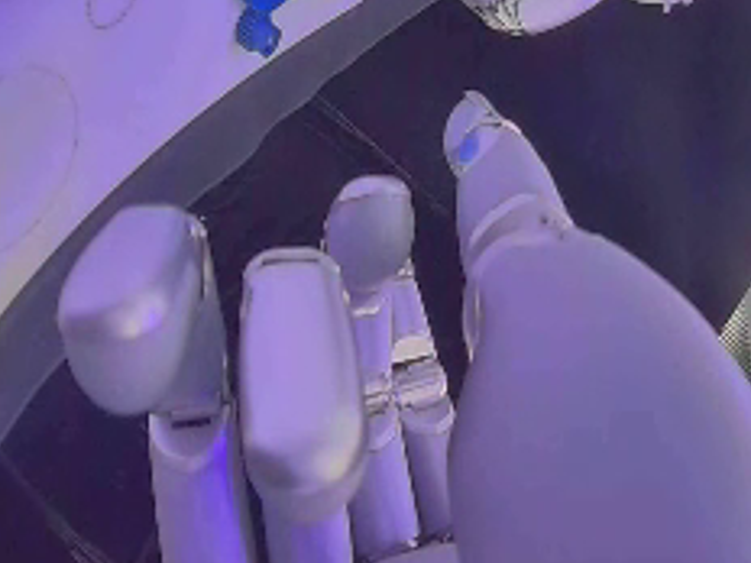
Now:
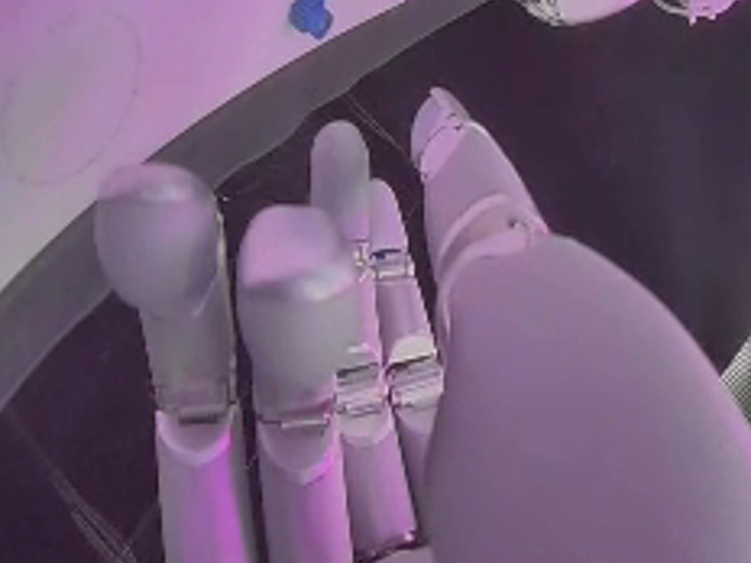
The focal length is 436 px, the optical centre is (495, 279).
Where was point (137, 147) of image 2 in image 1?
[87, 194]
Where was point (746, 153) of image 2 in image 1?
[726, 119]
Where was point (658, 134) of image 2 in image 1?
[637, 107]
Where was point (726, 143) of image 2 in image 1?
[706, 111]
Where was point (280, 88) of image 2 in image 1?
[235, 109]
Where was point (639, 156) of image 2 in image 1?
[618, 131]
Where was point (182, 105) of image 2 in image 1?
[130, 144]
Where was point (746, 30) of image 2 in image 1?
out of view
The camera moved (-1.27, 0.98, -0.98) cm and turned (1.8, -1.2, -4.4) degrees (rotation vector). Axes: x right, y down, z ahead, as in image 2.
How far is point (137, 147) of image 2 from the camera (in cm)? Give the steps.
Match in image 1: (87, 194)
Lens distortion: too large to triangulate
Depth by eye ≈ 16.3 cm
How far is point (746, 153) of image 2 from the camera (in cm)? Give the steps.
Match in image 1: (726, 119)
Lens distortion: too large to triangulate
Depth by eye ≈ 97.1 cm
